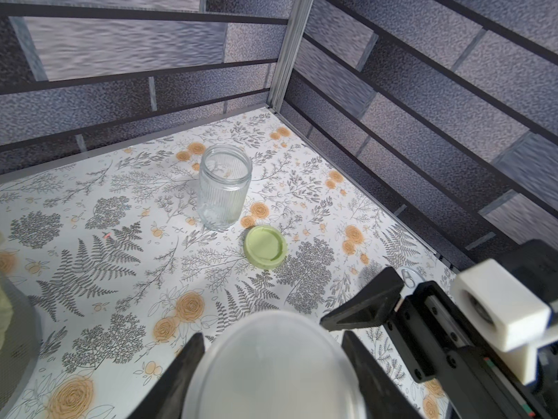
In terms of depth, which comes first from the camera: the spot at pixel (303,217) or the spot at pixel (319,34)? spot at pixel (303,217)
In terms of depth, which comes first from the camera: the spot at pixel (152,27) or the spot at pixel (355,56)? spot at pixel (152,27)
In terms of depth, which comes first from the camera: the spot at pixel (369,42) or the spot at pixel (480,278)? spot at pixel (480,278)
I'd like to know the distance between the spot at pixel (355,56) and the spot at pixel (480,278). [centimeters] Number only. 61.7
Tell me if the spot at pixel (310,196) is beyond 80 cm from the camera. No
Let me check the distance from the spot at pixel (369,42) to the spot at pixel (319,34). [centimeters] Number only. 14.3
